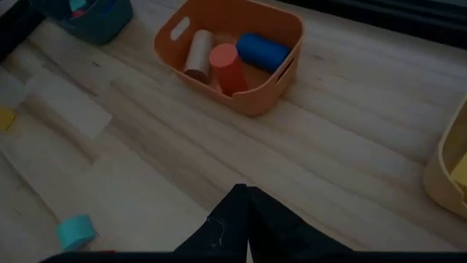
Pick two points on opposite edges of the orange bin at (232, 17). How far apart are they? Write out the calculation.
Actual span ~ 15.9 cm
Edge pixels: (173, 15), (294, 77)
Span in pixels = sqrt((294 - 173)**2 + (77 - 15)**2) = 136 px
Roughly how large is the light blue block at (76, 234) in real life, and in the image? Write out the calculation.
Actual span ~ 3.2 cm
Edge pixels: (71, 218), (80, 247)
Span in pixels = sqrt((80 - 71)**2 + (247 - 218)**2) = 30 px
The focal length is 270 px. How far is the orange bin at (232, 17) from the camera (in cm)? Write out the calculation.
Distance = focal length * actual span / span in pixels = 270 * 15.9 / 136 = 31.6 cm
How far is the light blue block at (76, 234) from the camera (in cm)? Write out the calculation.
Distance = focal length * actual span / span in pixels = 270 * 3.2 / 30 = 28.8 cm
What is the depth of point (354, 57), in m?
0.29
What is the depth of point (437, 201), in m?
0.21
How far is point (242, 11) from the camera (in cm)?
30.3
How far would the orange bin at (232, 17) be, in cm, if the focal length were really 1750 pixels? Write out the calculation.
Distance = focal length * actual span / span in pixels = 1750 * 15.9 / 136 = 204.6 cm
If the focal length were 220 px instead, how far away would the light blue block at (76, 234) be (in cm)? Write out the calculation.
Distance = focal length * actual span / span in pixels = 220 * 3.2 / 30 = 23.5 cm
